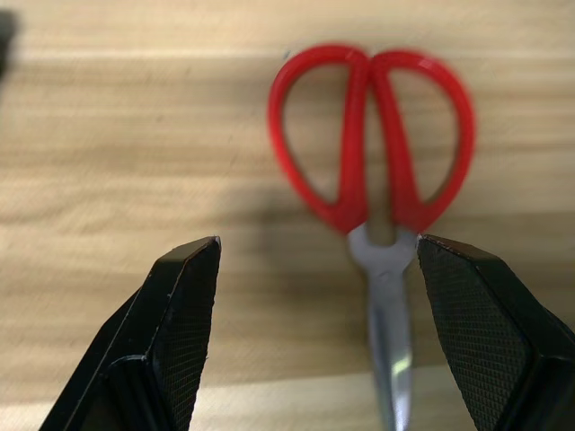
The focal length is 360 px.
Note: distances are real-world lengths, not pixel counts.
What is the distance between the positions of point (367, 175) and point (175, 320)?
10.3 centimetres

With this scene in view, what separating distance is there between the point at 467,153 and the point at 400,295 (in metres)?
0.068

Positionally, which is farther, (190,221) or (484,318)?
(190,221)

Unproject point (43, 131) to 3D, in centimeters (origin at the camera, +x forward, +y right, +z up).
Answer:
(14.2, -9.9, 3.5)

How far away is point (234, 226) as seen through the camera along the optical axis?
0.450 ft

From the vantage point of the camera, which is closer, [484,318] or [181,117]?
[484,318]

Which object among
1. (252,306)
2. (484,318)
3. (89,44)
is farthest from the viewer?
(89,44)

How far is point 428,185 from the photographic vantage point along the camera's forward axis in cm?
14.6

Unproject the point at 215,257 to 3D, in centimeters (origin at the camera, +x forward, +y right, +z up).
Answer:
(10.4, -2.1, -1.2)

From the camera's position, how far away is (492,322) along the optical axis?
68mm

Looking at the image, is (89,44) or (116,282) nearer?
(116,282)

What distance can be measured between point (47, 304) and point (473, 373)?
0.447ft

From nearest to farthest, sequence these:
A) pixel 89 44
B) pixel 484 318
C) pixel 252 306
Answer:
pixel 484 318 < pixel 252 306 < pixel 89 44

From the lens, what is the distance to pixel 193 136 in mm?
146

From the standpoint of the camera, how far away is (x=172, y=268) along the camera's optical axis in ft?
0.246

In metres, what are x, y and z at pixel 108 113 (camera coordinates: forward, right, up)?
(0.146, -0.075, 0.044)

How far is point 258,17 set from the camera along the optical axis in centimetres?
16.3

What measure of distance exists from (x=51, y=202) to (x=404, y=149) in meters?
0.142

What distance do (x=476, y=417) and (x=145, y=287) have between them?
0.074 m

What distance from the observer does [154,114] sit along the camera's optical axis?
147mm

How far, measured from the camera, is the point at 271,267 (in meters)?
0.133

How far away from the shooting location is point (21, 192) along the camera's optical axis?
135 millimetres
